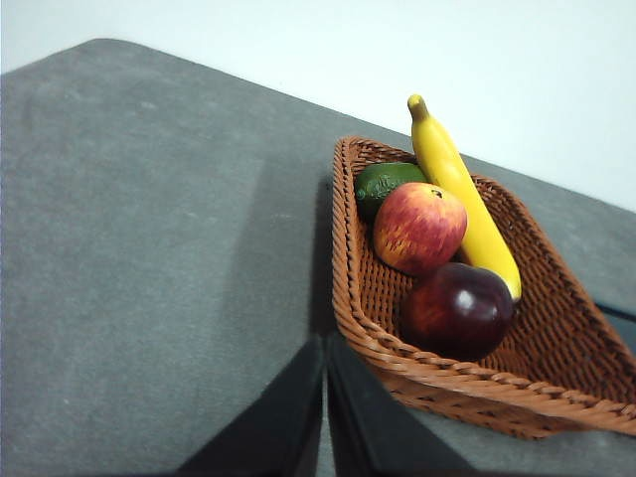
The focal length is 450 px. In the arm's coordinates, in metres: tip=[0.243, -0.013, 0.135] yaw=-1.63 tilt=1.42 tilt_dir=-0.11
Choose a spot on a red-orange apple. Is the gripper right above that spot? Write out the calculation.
Red-orange apple: at (418, 228)
Where the gripper would land: below the picture
Offset right in the picture ~ 0.086 m
Offset up in the picture ~ 0.201 m
Picture right, in the arm's axes = (cos(yaw), sin(yaw)) = (cos(-1.63), sin(-1.63)) = (-0.059, -0.998)
Picture up, in the arm's axes = (-sin(yaw), cos(yaw)) = (0.998, -0.059)
Move = offset right * picture right + offset up * picture up = 0.086 * (-0.059, -0.998) + 0.201 * (0.998, -0.059) = (0.196, -0.098) m
Goal = tip + move = (0.243, -0.013) + (0.196, -0.098) = (0.439, -0.111) m
Length of the move = sqrt(0.196**2 + (-0.098)**2) = 0.219 m
Lined up (within 0.02 m)? 0.219 >= 0.02, so no
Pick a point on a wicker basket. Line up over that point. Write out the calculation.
Wicker basket: at (556, 328)
Where the gripper would land: below the picture
Offset right in the picture ~ 0.197 m
Offset up in the picture ~ 0.160 m
Picture right, in the arm's axes = (cos(yaw), sin(yaw)) = (cos(-1.63), sin(-1.63)) = (-0.059, -0.998)
Picture up, in the arm's axes = (-sin(yaw), cos(yaw)) = (0.998, -0.059)
Move = offset right * picture right + offset up * picture up = 0.197 * (-0.059, -0.998) + 0.160 * (0.998, -0.059) = (0.148, -0.206) m
Goal = tip + move = (0.243, -0.013) + (0.148, -0.206) = (0.391, -0.219) m
Length of the move = sqrt(0.148**2 + (-0.206)**2) = 0.254 m
Lined up before moving (within 0.02 m)? 0.254 >= 0.02, so no
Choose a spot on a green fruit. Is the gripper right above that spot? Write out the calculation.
Green fruit: at (383, 184)
Where the gripper would land: below the picture
Offset right in the picture ~ 0.066 m
Offset up in the picture ~ 0.271 m
Picture right, in the arm's axes = (cos(yaw), sin(yaw)) = (cos(-1.63), sin(-1.63)) = (-0.059, -0.998)
Picture up, in the arm's axes = (-sin(yaw), cos(yaw)) = (0.998, -0.059)
Move = offset right * picture right + offset up * picture up = 0.066 * (-0.059, -0.998) + 0.271 * (0.998, -0.059) = (0.267, -0.082) m
Goal = tip + move = (0.243, -0.013) + (0.267, -0.082) = (0.510, -0.095) m
Length of the move = sqrt(0.267**2 + (-0.082)**2) = 0.279 m
Lined up (within 0.02 m)? 0.279 >= 0.02, so no
